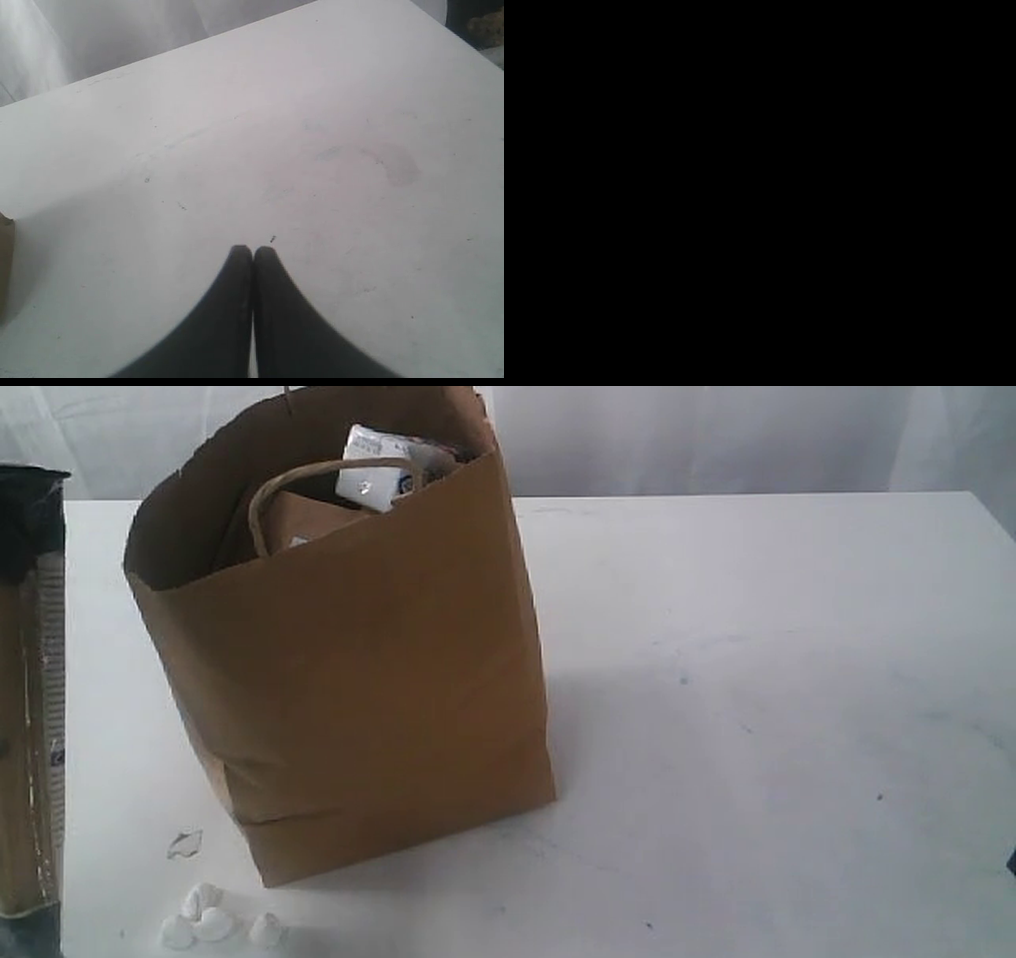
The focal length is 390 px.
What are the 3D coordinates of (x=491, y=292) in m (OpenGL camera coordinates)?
(0.154, -0.077, -0.251)

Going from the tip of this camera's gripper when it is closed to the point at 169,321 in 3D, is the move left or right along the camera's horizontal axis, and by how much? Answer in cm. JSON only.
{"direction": "left", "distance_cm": 6.2}

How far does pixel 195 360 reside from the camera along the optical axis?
0.204 ft

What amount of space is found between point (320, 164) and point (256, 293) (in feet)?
0.952

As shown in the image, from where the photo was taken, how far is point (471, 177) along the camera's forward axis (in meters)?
0.316

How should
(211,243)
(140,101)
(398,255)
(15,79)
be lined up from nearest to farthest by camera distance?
(398,255) < (211,243) < (140,101) < (15,79)

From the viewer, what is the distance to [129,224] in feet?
1.257

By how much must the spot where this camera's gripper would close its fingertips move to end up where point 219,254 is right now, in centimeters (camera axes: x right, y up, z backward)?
(-2.7, -3.8, -20.9)

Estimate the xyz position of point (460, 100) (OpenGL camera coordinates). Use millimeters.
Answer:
(204, 70, -382)

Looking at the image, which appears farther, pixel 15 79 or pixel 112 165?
pixel 15 79

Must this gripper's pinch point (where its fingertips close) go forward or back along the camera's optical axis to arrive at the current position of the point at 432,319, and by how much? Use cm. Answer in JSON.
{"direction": "forward", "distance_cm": 12.9}

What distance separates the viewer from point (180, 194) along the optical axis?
39.5 centimetres

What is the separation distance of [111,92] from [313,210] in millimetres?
407

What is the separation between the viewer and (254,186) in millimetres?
375

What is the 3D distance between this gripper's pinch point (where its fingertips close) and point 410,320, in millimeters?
179

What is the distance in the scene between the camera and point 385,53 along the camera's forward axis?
0.473 metres

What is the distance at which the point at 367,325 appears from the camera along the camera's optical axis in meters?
0.257

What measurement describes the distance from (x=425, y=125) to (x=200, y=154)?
0.756 feet

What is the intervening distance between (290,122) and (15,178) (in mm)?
354

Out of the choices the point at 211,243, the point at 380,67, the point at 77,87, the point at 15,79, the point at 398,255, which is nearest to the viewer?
the point at 398,255

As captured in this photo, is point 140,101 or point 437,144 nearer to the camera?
point 437,144

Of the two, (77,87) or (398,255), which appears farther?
(77,87)

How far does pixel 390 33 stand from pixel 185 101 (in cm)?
28.1

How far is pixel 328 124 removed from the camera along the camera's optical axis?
0.409 m

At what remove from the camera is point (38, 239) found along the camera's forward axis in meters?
0.403

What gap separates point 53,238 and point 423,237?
0.347m

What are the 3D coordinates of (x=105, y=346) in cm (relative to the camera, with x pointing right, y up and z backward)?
(-11.1, -13.3, -29.7)
